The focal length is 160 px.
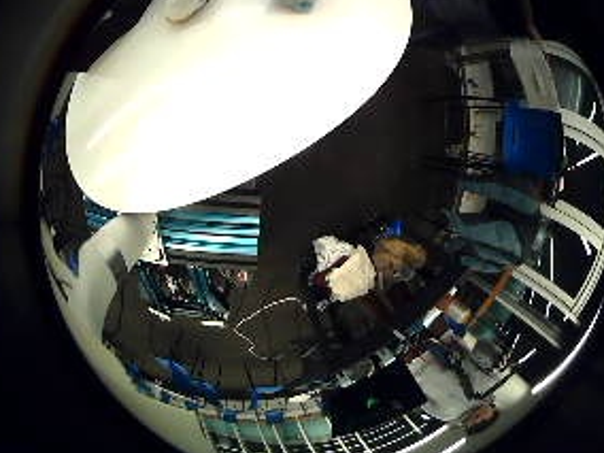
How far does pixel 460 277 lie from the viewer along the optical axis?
526mm

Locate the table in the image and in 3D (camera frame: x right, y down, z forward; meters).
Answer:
[224, 88], at (-0.124, -0.192, 0.167)

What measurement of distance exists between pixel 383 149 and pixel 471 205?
68.15 inches

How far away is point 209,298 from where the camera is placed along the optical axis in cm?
47.2

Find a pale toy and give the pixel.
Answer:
(188,1)

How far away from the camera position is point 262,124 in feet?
0.669

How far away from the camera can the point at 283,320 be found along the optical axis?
1.605 m

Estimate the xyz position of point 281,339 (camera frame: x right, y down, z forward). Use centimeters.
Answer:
(-28.6, 138.4, 176.4)

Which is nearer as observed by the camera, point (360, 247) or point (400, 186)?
point (360, 247)

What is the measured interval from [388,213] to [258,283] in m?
1.241

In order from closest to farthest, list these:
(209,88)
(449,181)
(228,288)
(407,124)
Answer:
(209,88), (228,288), (407,124), (449,181)

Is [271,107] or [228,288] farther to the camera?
[228,288]

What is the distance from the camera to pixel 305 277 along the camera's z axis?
1208 millimetres

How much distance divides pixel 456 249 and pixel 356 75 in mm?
1327

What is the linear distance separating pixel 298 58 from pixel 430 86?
165.6cm

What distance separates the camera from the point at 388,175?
1.082 metres

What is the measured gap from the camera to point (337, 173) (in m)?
0.996

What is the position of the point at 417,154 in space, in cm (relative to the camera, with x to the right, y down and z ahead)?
(100.5, -61.0, 105.7)

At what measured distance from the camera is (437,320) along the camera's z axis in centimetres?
68.3
